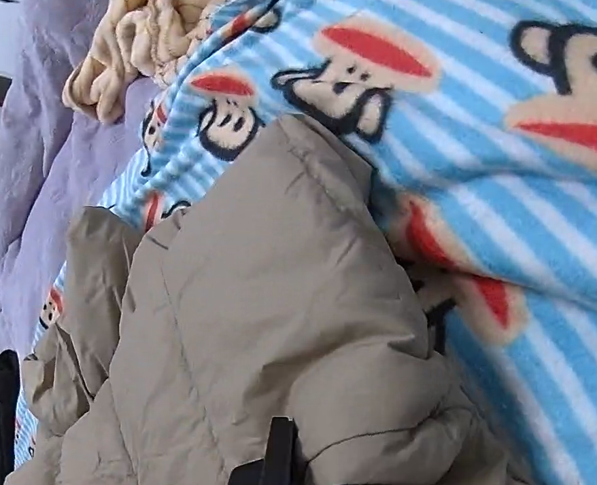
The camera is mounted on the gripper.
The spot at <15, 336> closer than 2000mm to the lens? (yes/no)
yes
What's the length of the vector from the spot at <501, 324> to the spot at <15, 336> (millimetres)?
848mm
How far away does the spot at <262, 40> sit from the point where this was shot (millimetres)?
259mm
